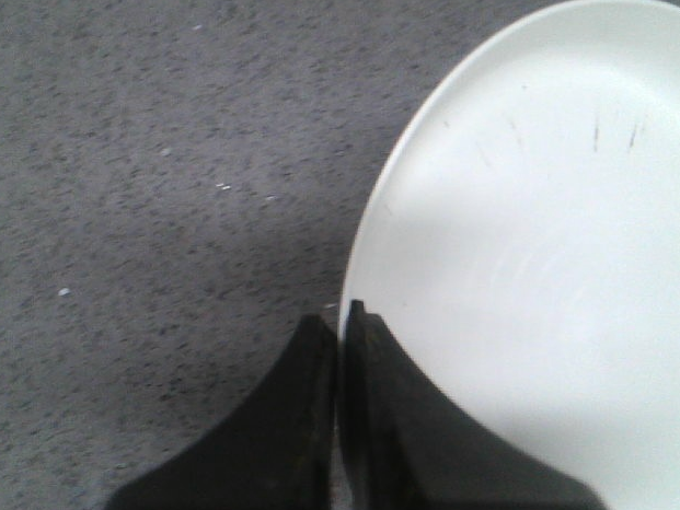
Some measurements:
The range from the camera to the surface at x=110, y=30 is 28.5cm.
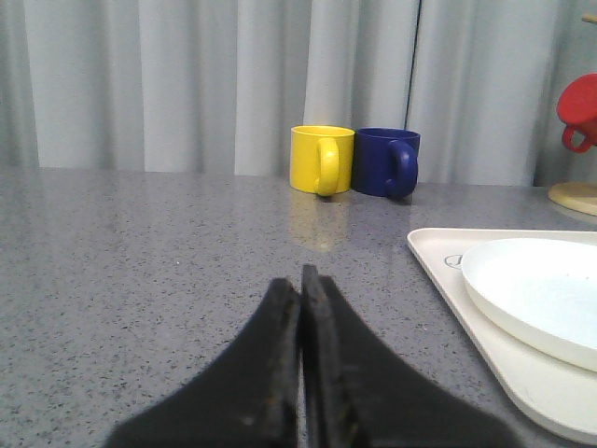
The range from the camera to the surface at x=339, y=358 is 7.4cm.
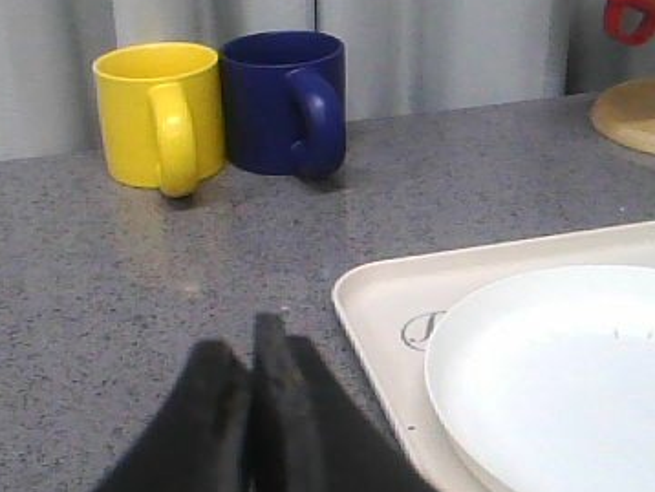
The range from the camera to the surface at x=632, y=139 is 64.7cm.
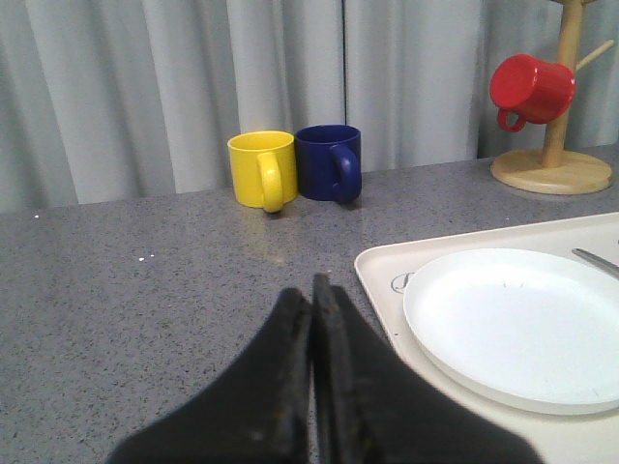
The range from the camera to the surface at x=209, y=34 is 63.7cm.
